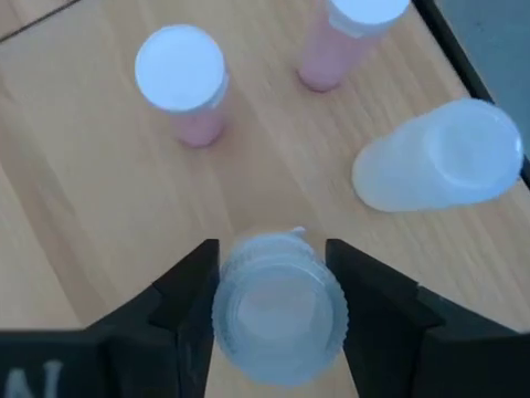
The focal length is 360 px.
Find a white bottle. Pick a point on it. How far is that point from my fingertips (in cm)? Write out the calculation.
Where the fingertips would meet: pixel (273, 255), depth ≈ 10.9 cm
White bottle: pixel (445, 164), depth ≈ 10.6 cm
Forward = object depth − fingertip depth = 10.6 − 10.9 = -0.3 cm
Right of the fingertips ≈ 5.1 cm
Down from the fingertips ≈ -2.8 cm
Total distance = √(forward² + right² + down²) = √((-0.3)² + 5.1² + (-2.8)²) = 5.8 cm
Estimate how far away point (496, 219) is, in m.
0.16
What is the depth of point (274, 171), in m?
0.16
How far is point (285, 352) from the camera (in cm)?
8.5
